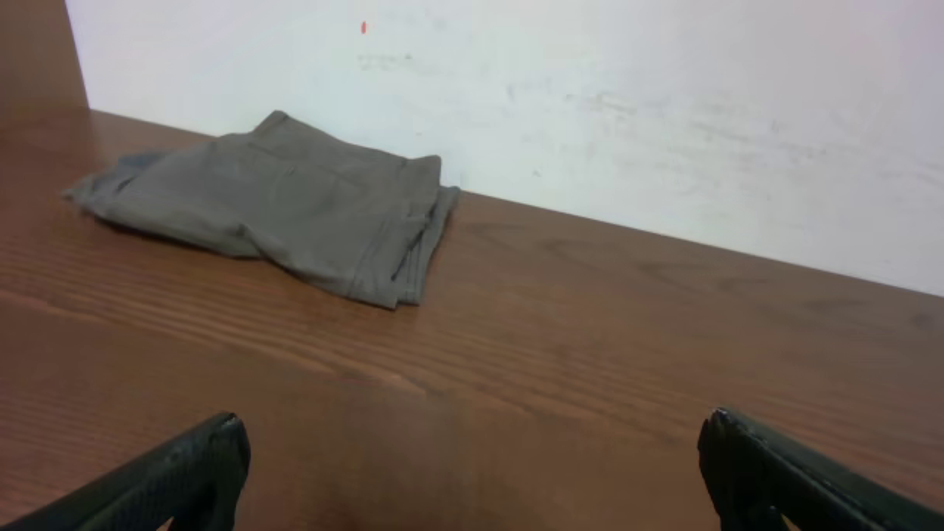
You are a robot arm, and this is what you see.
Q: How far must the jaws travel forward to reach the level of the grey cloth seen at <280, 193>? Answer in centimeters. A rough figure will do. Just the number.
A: 34
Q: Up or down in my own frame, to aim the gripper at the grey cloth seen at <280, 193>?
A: down
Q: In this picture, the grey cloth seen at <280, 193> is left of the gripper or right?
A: left
